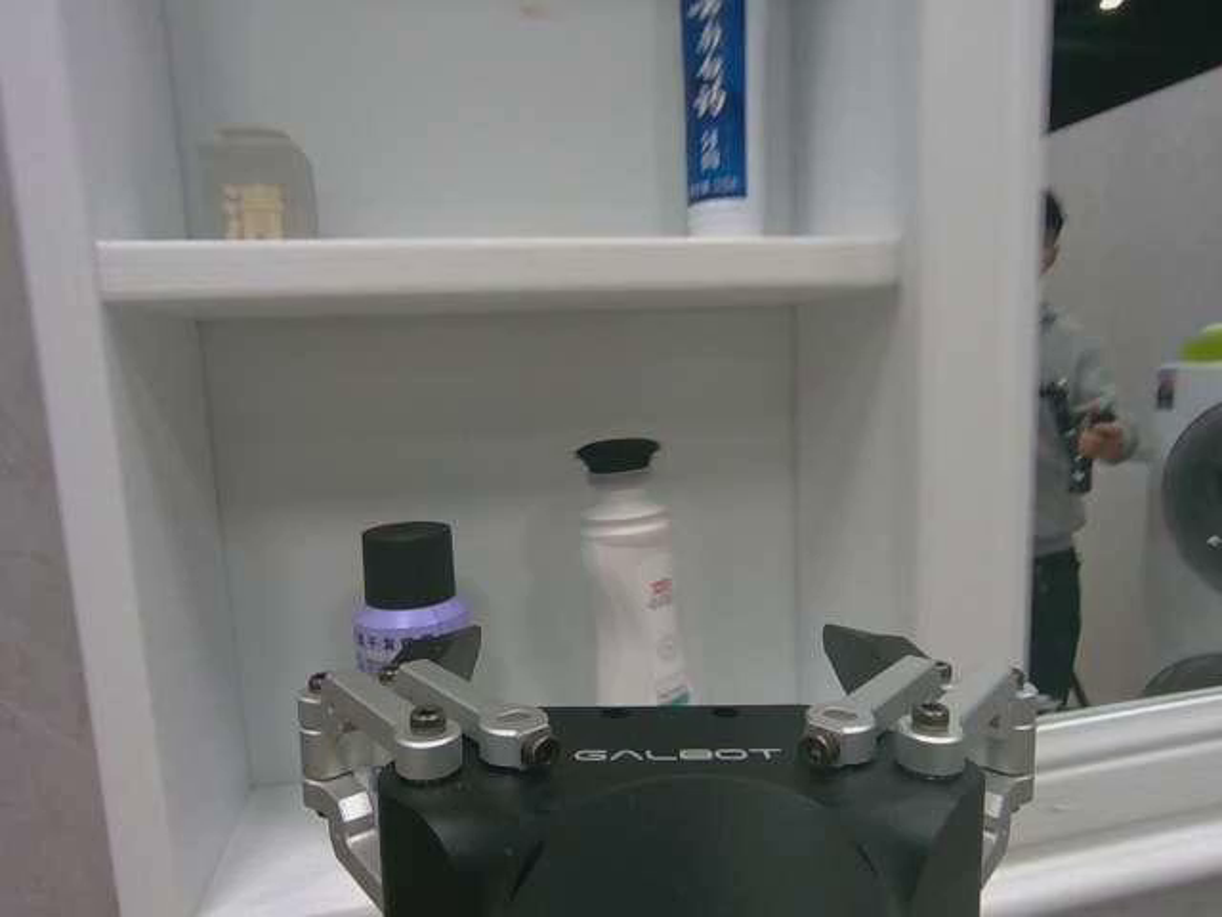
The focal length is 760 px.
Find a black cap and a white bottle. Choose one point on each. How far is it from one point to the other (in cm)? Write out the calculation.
Black cap: at (409, 589), depth ≈ 28.6 cm
White bottle: at (631, 574), depth ≈ 31.7 cm
Gap across the image ≈ 8.5 cm
Depth gap = 31.7 - 28.6 = 3.1 cm
Distance = sqrt(gap across the image^2 + depth gap^2) = sqrt(8.5^2 + 3.1^2) = 9.0 cm
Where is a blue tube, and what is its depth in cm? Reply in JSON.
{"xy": [718, 113], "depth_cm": 32.5}
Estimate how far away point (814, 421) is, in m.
0.357
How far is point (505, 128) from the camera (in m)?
0.329
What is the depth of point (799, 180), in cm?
35.1
